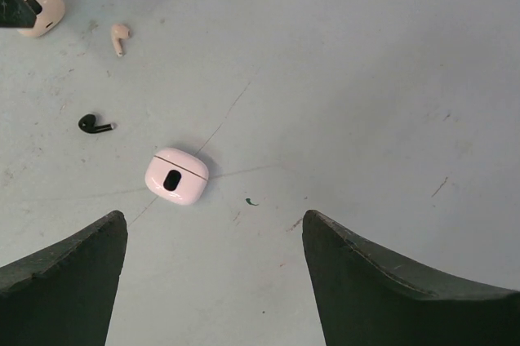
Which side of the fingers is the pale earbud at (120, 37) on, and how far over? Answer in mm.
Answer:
Left: 93 mm
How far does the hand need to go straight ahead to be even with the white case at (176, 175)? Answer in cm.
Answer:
11.2 cm
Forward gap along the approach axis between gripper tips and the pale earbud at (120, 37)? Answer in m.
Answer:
0.245 m
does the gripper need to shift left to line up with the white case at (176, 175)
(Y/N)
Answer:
Y
